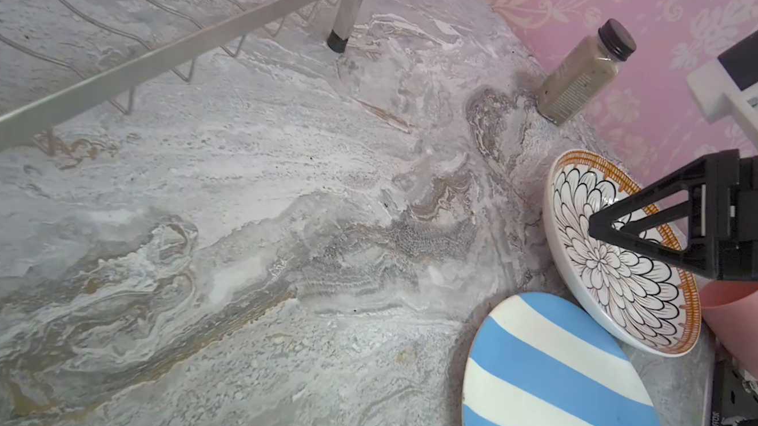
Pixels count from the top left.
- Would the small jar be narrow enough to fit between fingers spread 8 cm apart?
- Yes
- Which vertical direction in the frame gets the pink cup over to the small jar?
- Up
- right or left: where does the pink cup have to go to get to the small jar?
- Left
